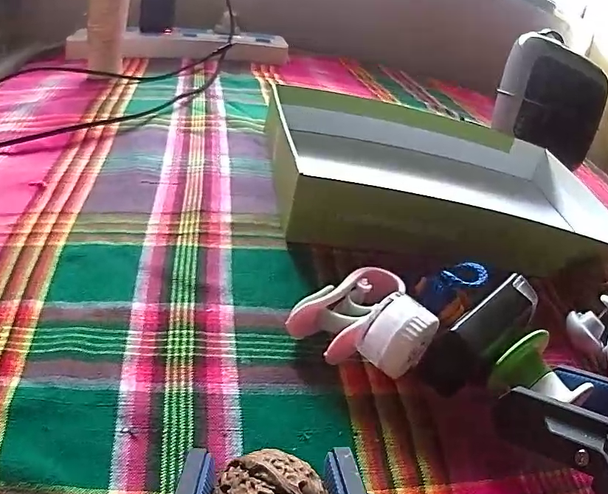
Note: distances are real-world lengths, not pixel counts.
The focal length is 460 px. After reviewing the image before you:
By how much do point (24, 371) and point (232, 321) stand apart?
79 millimetres

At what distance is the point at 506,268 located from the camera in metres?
0.24

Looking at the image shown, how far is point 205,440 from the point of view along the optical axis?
0.13 meters

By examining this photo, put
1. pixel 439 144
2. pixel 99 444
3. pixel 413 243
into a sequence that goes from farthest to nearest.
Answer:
pixel 439 144 → pixel 413 243 → pixel 99 444

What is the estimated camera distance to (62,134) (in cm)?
27.6

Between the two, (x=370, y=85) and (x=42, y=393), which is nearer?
(x=42, y=393)

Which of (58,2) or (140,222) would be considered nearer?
(140,222)

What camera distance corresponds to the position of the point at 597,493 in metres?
0.10

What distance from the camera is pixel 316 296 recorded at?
165 millimetres

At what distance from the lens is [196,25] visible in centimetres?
60.7

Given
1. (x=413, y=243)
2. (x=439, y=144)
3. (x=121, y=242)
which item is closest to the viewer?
(x=121, y=242)

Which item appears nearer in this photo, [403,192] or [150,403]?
[150,403]

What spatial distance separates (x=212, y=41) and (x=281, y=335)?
41.9 cm

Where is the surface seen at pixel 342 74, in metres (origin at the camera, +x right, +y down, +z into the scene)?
(0.049, -0.216, 0.535)

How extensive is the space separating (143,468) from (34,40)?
663 mm

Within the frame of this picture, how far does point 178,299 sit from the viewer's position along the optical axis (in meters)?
0.17

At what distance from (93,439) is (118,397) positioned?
1.7 centimetres

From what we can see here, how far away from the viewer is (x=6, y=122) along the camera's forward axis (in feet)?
0.94

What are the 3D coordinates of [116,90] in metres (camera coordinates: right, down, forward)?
(-0.157, -0.144, 0.358)

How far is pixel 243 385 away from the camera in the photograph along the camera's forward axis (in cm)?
14.6

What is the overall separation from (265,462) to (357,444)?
4.5 cm

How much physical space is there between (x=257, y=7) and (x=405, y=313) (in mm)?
606

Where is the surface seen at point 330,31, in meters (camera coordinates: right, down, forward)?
(0.046, -0.338, 0.651)
